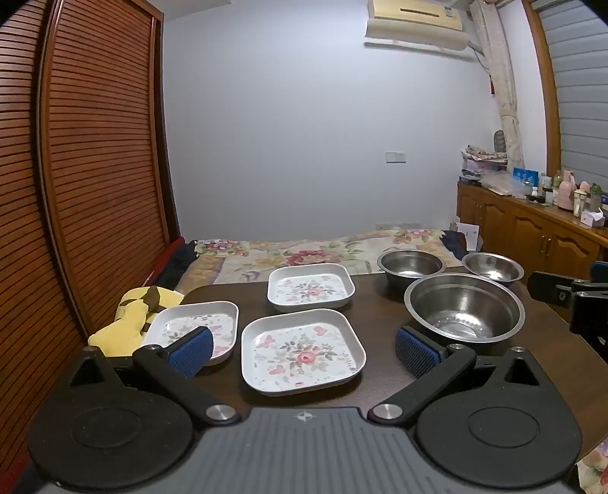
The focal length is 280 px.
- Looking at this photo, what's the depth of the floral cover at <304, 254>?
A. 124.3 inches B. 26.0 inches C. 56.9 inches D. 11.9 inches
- C
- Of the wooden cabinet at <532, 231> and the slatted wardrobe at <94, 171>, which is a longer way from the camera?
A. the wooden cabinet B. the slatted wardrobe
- A
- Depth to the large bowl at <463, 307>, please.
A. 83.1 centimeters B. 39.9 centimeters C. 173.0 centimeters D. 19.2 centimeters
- B
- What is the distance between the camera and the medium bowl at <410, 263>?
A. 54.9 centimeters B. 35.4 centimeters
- A
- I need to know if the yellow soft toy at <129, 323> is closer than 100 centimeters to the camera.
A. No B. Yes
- B
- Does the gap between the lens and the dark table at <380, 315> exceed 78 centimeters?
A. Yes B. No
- B
